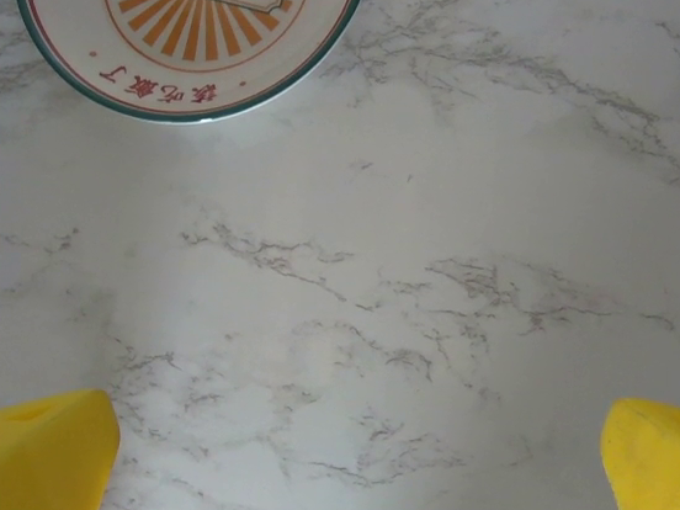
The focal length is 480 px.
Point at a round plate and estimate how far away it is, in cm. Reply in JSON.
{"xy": [165, 49], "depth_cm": 27.4}
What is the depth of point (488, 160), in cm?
26.5
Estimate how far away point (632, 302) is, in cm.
25.4
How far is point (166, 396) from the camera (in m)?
0.268
